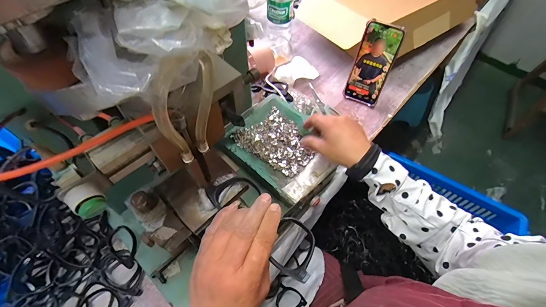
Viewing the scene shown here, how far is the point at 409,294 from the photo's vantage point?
269mm

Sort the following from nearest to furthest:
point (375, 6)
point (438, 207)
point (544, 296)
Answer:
point (544, 296) → point (438, 207) → point (375, 6)

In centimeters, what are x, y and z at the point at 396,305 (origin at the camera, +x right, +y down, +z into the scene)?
(11.8, 14.5, 26.2)

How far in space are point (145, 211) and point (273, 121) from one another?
0.962ft

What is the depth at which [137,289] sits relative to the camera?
1.396 ft

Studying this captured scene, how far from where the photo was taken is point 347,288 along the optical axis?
0.497 m

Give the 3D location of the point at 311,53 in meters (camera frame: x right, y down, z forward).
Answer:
(0.103, -0.264, 0.737)

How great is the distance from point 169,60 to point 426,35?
0.817m

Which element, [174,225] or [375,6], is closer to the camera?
[174,225]

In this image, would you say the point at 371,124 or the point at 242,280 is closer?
the point at 242,280

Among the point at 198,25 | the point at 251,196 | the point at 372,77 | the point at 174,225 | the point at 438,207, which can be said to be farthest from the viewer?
the point at 372,77

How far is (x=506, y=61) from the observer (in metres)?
1.739

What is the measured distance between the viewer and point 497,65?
5.927 feet

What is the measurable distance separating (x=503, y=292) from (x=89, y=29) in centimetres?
32.6

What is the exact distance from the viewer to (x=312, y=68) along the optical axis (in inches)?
26.87

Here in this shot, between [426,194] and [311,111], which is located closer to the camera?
[426,194]

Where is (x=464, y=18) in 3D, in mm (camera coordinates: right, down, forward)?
(552, -390, 783)

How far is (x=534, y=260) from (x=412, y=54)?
635 mm

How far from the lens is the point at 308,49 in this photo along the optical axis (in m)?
0.743

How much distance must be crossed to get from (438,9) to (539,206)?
1.201 meters

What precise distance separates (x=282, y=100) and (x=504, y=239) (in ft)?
1.311

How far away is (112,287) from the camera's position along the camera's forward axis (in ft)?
1.381

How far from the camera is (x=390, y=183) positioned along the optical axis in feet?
1.204
